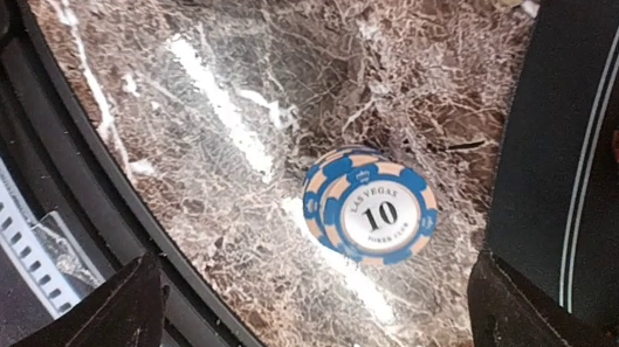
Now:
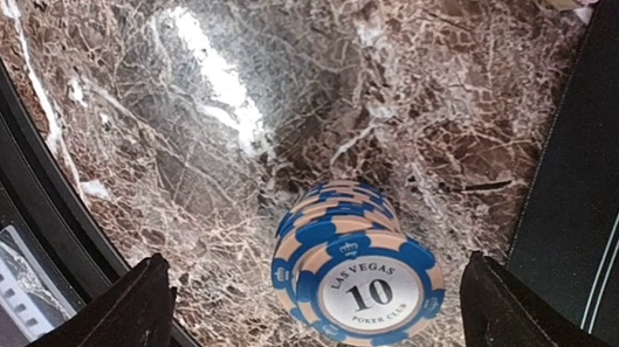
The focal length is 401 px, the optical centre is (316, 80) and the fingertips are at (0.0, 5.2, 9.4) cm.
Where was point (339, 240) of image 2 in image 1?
[355, 170]
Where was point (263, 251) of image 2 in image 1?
[289, 210]
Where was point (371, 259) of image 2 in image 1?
[379, 184]
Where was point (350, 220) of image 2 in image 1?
[362, 156]
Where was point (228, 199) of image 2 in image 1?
[260, 166]
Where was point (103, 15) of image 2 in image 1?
[156, 21]
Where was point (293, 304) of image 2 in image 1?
[320, 231]
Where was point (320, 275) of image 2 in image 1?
[341, 200]
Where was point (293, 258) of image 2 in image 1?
[320, 191]
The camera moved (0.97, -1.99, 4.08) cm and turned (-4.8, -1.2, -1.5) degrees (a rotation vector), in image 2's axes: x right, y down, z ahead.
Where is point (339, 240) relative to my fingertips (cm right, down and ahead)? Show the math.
Match in image 1: (355, 170)
Lens distortion: small
Without the rotation = (355, 170) rotated by (4.8, 1.2, 1.5) degrees = (361, 137)
Parallax in y = 137 − 240 = -103 px
Pixels from centre = 137 − 80 = 57 px
Depth = (focal length × move down − pixels from centre × move ahead) / parallax = (401 × (-1.99) − 57 × 4.08) / (-103) = (-797.99 − 232.56) / (-103) = -1030.55 / (-103) = 10.0 cm
Right of the camera ≈ 0.6 cm
Down from the camera ≈ 4.2 cm
Offset = (right, down, depth) − fingertips = (0.6, 4.2, 10.0) − (0.0, 5.2, 9.4) = (0.6, -1.0, 0.6) cm
If I closed now, would that point be between the fingertips? maybe
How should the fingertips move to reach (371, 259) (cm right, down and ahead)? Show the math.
Match in image 1: (379, 184)
Lens distortion: too large to triangulate
Estimated depth ≈ 9.2 cm
Right of the camera ≈ 1.4 cm
Down from the camera ≈ 4.5 cm
Offset = (right, down, depth) − fingertips = (1.4, 4.5, 9.2) − (0.0, 5.2, 9.4) = (1.4, -0.7, -0.2) cm
If I closed now, would that point be between the fingertips? yes
